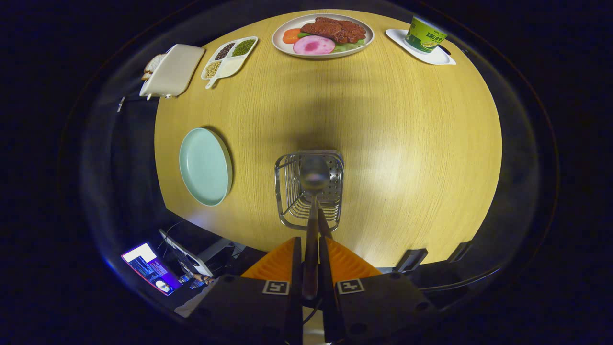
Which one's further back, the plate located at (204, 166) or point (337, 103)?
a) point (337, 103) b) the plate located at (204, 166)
b)
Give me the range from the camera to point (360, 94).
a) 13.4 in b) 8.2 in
b)
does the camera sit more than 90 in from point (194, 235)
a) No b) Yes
a)
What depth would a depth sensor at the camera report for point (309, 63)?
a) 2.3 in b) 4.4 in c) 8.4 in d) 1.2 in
c)
